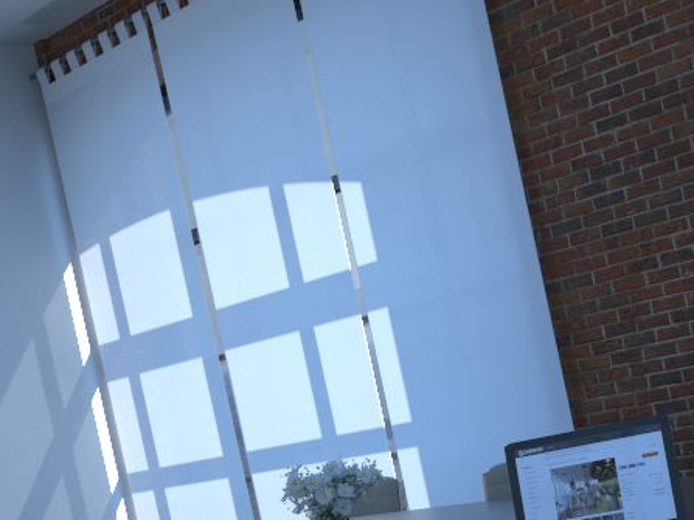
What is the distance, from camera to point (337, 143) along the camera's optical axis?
24.5 feet

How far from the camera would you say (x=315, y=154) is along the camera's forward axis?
7.59m

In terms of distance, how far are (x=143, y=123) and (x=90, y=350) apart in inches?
64.6

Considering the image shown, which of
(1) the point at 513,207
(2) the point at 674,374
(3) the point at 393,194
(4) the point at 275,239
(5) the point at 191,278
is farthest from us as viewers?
(5) the point at 191,278

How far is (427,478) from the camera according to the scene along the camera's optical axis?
7.19 meters

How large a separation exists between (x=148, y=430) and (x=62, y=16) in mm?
2686

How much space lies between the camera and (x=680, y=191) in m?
6.05

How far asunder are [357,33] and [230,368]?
7.22 feet

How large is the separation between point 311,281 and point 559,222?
5.59 ft

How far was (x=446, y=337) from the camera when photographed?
7.01 meters

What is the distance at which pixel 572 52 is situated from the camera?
6.41m

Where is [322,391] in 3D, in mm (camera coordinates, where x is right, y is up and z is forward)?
(-139, -740, 7721)

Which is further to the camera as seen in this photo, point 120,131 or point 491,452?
point 120,131

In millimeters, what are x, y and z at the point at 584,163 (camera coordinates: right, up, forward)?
(1102, 445, 6407)

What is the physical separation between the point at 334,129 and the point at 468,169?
3.14 ft

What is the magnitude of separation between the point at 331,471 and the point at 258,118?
4.24 meters

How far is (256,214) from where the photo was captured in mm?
7980

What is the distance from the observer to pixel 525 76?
21.7 feet

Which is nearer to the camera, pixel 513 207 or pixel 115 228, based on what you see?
pixel 513 207

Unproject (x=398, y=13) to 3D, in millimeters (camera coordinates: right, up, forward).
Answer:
(263, 1226, 7070)

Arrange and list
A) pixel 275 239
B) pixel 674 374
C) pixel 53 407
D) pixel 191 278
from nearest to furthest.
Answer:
pixel 674 374 < pixel 275 239 < pixel 191 278 < pixel 53 407

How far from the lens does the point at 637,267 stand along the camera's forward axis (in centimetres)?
624

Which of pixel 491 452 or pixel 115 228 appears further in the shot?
pixel 115 228
